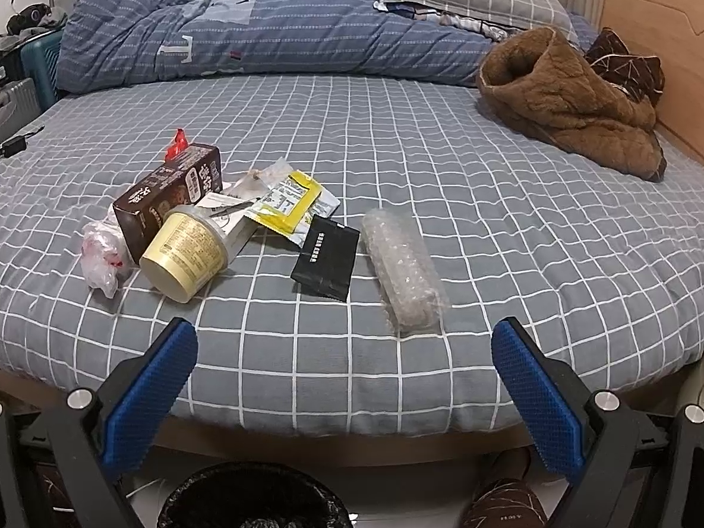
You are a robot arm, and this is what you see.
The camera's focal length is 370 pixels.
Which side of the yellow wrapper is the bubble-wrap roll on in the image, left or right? right
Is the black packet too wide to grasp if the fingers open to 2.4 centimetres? yes
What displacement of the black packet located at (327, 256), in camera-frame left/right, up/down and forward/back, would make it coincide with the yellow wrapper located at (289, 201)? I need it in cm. 4.9 centimetres left, 6.3 centimetres up, 4.6 centimetres forward
